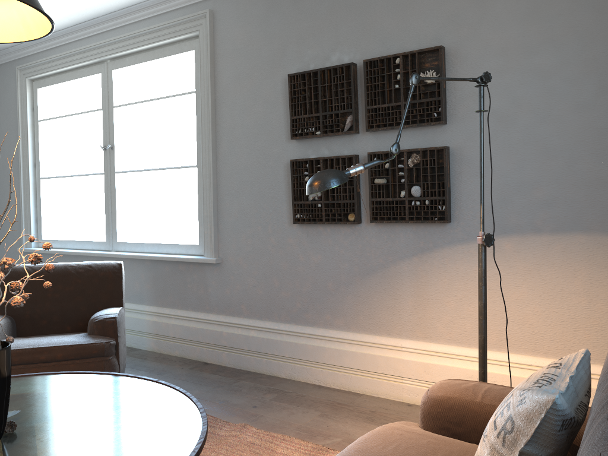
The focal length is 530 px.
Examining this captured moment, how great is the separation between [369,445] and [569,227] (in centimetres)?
165

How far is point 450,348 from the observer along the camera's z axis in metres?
2.90

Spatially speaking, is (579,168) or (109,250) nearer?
(579,168)

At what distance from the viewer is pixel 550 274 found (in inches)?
103

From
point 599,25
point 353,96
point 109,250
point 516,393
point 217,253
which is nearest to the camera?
point 516,393

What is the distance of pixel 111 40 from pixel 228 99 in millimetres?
1385

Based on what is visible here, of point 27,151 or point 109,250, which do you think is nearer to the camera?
point 109,250

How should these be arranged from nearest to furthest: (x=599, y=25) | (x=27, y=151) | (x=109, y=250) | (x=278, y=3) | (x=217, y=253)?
(x=599, y=25) → (x=278, y=3) → (x=217, y=253) → (x=109, y=250) → (x=27, y=151)

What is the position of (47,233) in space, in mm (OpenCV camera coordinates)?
(-2587, 85, 5304)

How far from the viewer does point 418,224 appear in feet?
9.81

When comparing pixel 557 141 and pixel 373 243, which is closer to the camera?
pixel 557 141

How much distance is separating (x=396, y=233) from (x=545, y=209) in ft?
2.66

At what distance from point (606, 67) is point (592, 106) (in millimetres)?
182

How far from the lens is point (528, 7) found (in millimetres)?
2638

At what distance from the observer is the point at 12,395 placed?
185 centimetres

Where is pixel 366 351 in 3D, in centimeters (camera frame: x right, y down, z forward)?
(38, 76, 317)

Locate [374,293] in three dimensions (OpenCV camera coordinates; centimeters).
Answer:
(43, 41, 316)

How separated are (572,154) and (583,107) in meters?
0.23

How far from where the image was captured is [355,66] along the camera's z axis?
10.3 ft

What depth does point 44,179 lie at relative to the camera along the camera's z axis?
5.28m

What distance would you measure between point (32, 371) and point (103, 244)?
6.95ft

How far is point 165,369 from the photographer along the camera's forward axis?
3.74 metres

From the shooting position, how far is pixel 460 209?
286 centimetres
